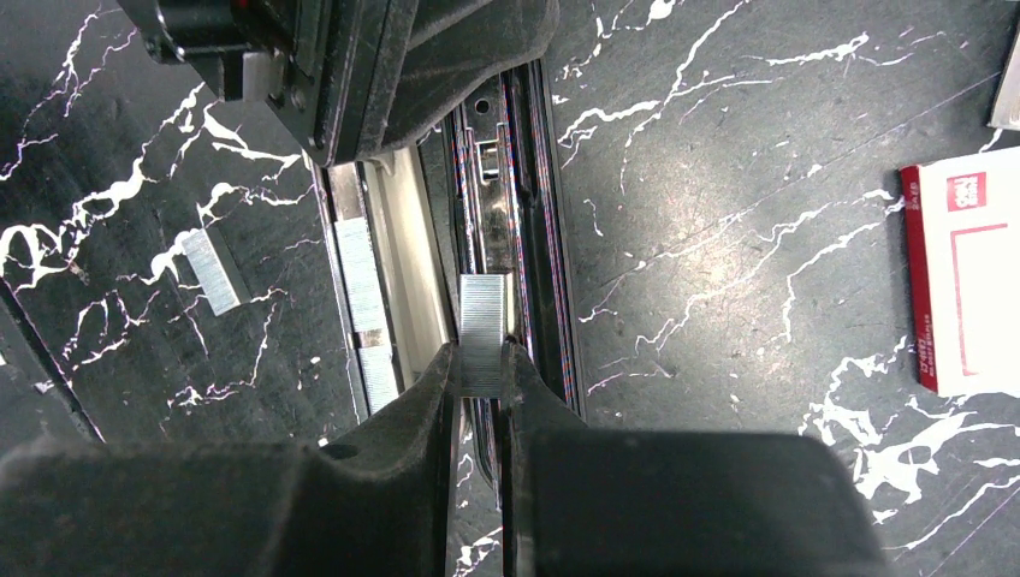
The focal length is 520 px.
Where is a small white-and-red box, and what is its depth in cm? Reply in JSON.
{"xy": [961, 191], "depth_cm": 14.3}
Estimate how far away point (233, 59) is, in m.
0.078
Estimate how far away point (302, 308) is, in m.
0.200
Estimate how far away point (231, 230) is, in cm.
20.1
